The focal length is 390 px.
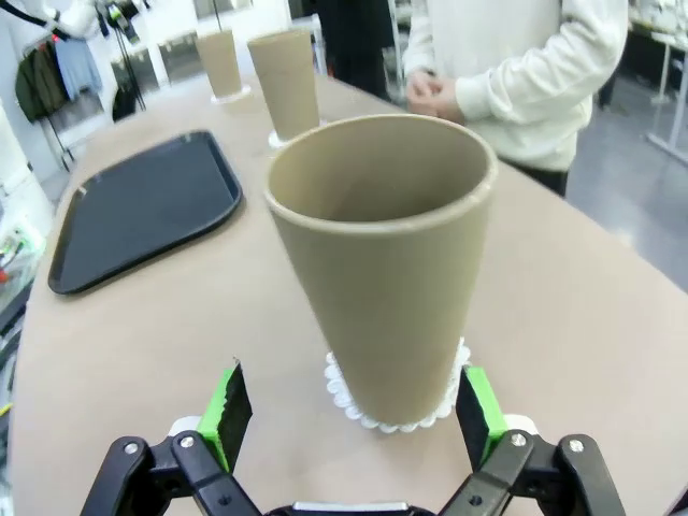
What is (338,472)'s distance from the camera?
206 millimetres

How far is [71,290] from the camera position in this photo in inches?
13.61

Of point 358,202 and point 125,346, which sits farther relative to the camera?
point 125,346

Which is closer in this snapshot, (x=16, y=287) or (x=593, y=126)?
(x=16, y=287)

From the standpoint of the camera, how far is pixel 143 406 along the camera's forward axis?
0.251 meters

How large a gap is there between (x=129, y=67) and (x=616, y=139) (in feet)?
14.068

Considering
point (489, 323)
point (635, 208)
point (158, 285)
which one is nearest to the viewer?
point (489, 323)

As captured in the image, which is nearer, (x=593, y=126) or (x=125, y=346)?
(x=125, y=346)

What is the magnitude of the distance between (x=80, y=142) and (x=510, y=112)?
4.301 meters

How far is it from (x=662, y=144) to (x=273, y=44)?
294.7 cm

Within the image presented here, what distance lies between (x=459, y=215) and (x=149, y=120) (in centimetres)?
89.5

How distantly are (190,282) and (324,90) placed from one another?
1.688ft

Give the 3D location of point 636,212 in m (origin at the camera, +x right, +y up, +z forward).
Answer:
(1.510, 0.293, 1.640)

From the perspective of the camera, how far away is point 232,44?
0.714 m

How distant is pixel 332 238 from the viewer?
0.110 m

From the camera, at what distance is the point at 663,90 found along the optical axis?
8.719ft

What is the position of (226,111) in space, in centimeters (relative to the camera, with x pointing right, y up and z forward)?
(-24.3, 31.1, 70.4)

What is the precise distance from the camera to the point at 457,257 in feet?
0.395

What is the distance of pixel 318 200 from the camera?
0.173m

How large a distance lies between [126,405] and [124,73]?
407.5 cm

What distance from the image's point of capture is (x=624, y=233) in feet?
5.069

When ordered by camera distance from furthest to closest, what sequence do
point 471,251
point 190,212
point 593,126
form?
point 593,126
point 190,212
point 471,251

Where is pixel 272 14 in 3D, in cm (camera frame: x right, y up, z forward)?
(-78.4, 259.6, 335.2)
